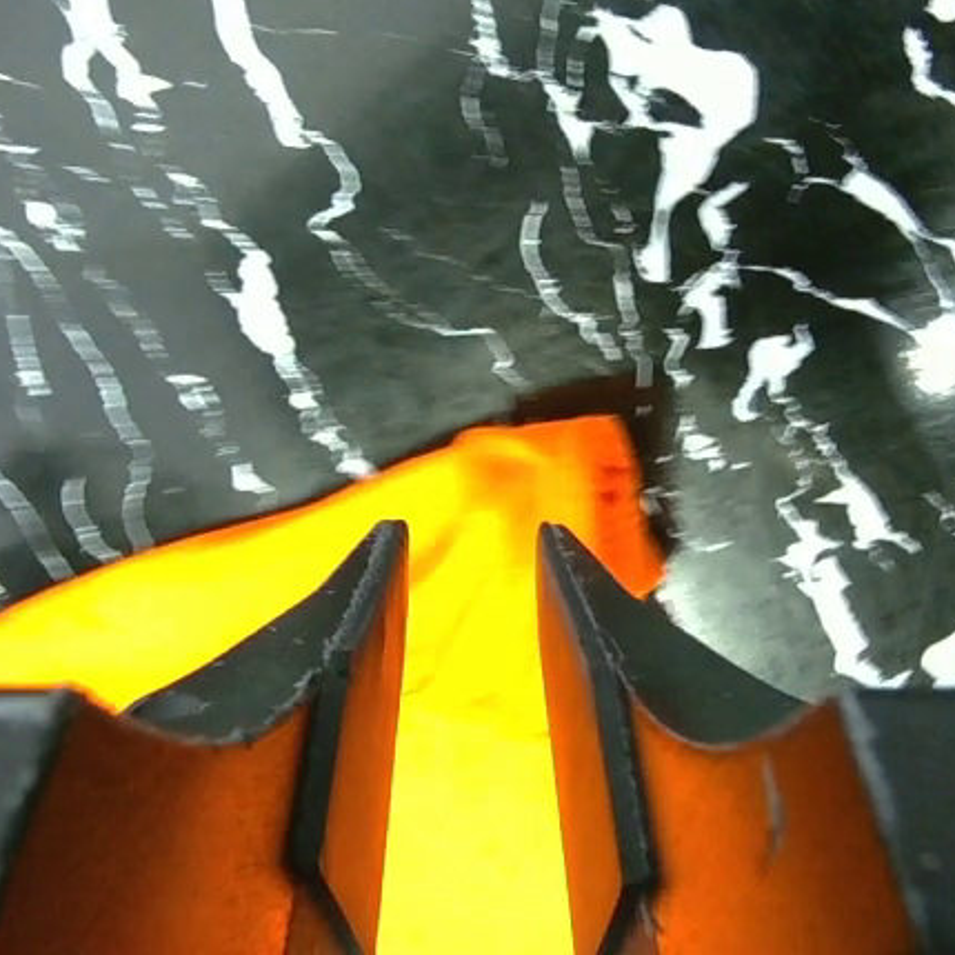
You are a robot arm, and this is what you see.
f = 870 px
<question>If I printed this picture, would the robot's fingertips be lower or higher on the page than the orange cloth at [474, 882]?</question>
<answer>higher</answer>
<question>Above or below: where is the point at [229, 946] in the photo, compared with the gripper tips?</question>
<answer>below</answer>
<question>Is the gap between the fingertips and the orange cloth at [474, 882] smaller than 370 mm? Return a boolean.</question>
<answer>true</answer>
